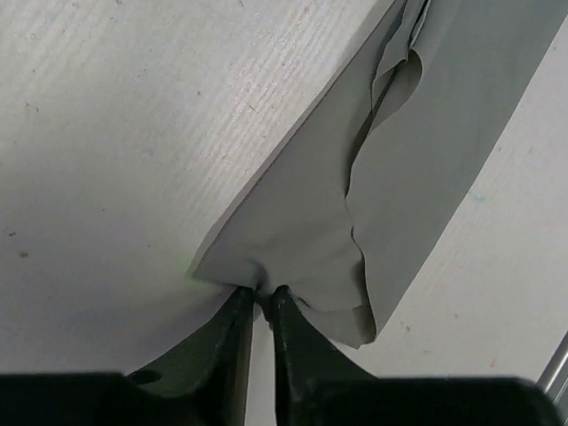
(1) Length of the straight line joining pixel (289,152) and pixel (198,303), in centimetres?
Solution: 6.2 cm
(2) From the camera's point of view, is pixel (270,169) or pixel (379,207) farther away?
Solution: pixel (379,207)
(3) Compare the depth of pixel (289,152) and pixel (153,45). Which is farther?
Solution: pixel (289,152)
(4) At what distance from the camera does pixel (44,326) appear, in centimetres?
Solution: 12.5 cm
(5) What's the 3D distance pixel (44,326) to pixel (379,207), in centimetres?
Solution: 12.7 cm
(6) How far back from the lens is pixel (211,80), in centimetres?
Solution: 13.0 cm
(7) How far does pixel (198,303) lie from the point of view of this shot, in centimetres?
Solution: 14.5 cm
